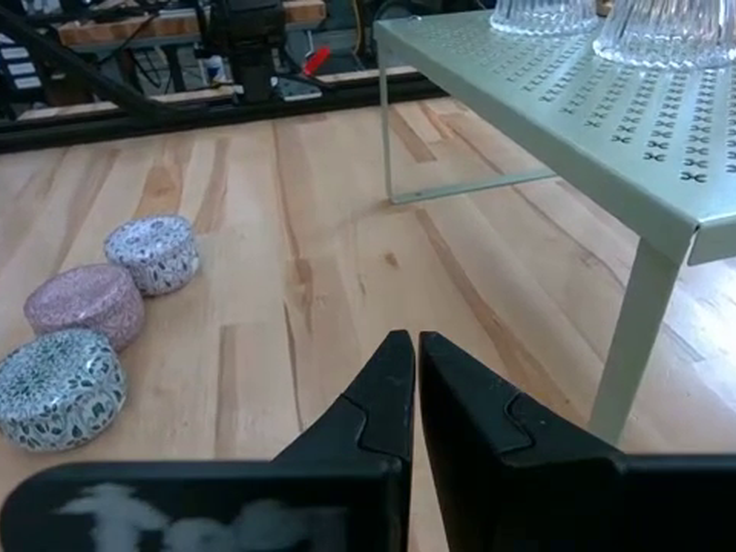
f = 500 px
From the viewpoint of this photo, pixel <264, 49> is 63 cm away.
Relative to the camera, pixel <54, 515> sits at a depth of 3 cm.
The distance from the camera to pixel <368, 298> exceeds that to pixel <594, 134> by 18 cm.
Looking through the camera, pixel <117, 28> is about 150 cm away.
